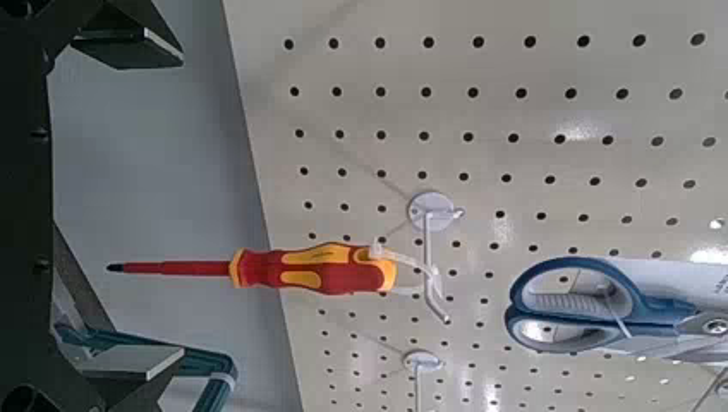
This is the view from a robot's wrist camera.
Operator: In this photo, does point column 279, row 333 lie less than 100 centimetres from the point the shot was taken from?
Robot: yes
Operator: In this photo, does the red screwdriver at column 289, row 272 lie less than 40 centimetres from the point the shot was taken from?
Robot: yes
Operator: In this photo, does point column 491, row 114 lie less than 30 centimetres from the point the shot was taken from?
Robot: yes
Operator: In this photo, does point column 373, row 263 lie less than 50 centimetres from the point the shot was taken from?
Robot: yes
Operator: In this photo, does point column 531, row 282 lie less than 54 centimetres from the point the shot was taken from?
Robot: yes
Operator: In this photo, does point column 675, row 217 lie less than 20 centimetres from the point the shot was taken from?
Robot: no
